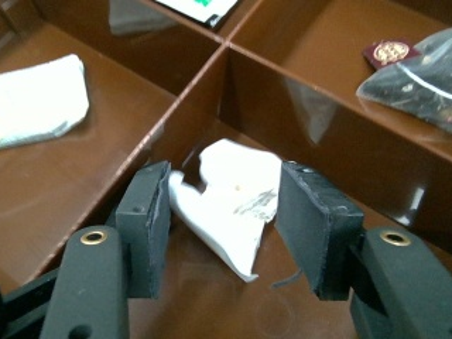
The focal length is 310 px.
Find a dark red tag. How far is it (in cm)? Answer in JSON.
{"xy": [386, 52], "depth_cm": 15.6}
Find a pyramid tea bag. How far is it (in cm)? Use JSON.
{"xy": [434, 85], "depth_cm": 13.5}
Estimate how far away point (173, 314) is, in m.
0.117
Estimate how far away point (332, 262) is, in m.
0.068
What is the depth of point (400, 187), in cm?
11.1
